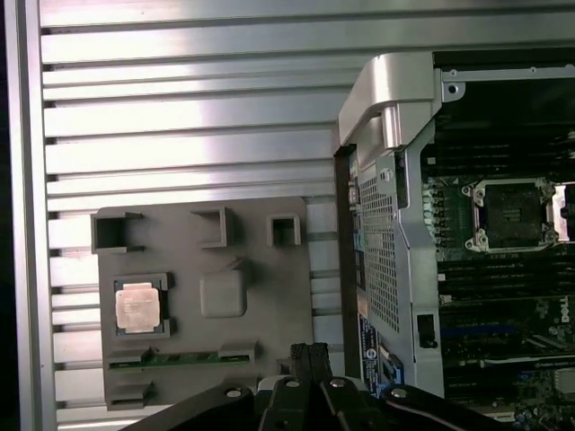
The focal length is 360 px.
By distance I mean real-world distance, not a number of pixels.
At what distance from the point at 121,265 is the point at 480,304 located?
1.217ft

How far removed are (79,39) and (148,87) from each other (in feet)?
0.302

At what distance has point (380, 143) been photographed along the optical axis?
0.252m

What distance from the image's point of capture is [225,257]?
1.214 feet

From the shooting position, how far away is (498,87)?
22.9 cm

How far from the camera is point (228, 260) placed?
1.214ft

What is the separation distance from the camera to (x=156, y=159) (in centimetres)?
37.8

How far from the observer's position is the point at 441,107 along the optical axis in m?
0.216

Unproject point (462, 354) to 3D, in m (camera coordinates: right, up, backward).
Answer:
(0.149, -0.114, -0.300)

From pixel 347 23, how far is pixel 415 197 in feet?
0.835

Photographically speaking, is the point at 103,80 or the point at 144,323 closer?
the point at 144,323

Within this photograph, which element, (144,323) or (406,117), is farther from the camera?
(144,323)

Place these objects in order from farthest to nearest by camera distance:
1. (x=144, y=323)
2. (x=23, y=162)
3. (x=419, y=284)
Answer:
1. (x=23, y=162)
2. (x=144, y=323)
3. (x=419, y=284)

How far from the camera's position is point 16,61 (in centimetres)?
37.8

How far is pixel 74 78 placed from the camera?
0.379 meters

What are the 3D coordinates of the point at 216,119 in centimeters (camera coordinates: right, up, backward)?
(-7.5, 10.7, -37.9)

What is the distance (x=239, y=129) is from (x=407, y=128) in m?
0.210

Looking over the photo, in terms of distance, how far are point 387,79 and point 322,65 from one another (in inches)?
7.44

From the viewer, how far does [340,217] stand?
36.2 cm

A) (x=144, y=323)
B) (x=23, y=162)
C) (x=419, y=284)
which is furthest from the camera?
(x=23, y=162)

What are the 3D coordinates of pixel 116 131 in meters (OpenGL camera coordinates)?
(-0.181, 0.095, -0.378)

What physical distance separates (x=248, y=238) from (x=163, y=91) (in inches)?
7.21
